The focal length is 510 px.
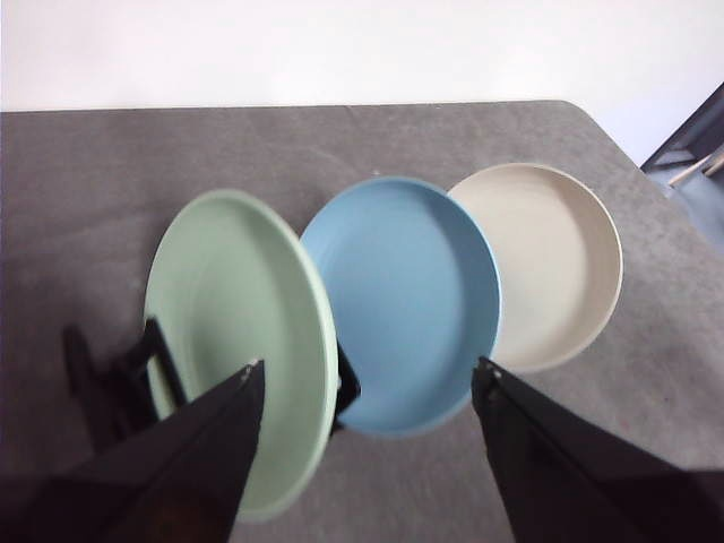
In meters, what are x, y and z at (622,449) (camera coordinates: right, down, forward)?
(0.042, 0.030, 0.086)

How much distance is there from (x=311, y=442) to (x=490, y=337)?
15.7cm

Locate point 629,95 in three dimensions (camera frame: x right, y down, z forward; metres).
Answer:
(0.553, -0.378, 1.105)

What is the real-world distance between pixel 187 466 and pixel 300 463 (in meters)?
0.20

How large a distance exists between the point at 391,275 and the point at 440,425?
0.530 ft

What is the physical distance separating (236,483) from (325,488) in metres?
0.33

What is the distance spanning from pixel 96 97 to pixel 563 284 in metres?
0.52

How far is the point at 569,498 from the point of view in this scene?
0.280 ft

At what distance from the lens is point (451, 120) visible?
0.82 meters

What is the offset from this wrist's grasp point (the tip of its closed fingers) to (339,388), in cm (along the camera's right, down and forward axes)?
(-2.3, 6.2, 26.0)

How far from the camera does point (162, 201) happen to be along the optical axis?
0.52 meters

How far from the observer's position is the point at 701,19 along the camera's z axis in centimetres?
100.4

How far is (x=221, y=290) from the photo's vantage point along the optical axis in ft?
1.19

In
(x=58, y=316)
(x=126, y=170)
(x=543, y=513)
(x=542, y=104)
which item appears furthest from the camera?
(x=542, y=104)

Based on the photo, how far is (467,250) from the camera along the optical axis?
0.39m

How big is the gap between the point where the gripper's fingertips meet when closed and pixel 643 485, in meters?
0.07

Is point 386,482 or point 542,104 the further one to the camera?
point 542,104

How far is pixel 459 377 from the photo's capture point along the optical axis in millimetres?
374

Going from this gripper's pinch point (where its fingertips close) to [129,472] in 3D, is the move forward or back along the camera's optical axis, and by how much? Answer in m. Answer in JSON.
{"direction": "back", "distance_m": 0.053}

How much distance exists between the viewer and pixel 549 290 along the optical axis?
0.50 m

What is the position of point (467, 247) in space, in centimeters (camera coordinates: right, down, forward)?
(7.3, -1.9, 38.8)

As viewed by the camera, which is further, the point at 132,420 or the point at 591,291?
the point at 591,291

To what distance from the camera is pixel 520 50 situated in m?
0.82

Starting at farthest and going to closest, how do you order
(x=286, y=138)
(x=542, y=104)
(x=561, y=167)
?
(x=542, y=104), (x=561, y=167), (x=286, y=138)

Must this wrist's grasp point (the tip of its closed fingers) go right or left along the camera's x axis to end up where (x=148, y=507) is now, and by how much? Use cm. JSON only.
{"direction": "left", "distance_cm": 3.3}

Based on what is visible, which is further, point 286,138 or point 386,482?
point 286,138

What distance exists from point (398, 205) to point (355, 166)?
257mm
